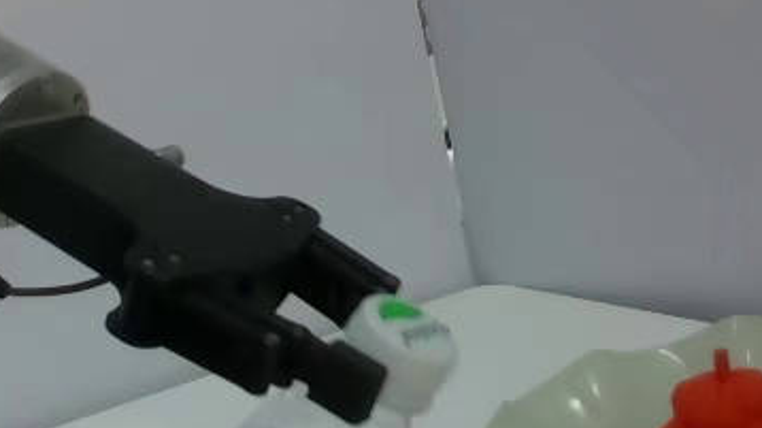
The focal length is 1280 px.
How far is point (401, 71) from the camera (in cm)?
97.3
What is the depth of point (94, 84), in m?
0.871
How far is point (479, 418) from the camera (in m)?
0.718
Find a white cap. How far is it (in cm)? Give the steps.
Location: (394, 333)
Opposite edges: (350, 323), (441, 382)
Span in the image = sqrt((441 - 350)^2 + (382 - 323)^2) = 108 px
True span: about 3.2 cm
Depth = focal length * true span / span in the image = 1280 * 3.2 / 108 = 37.9 cm
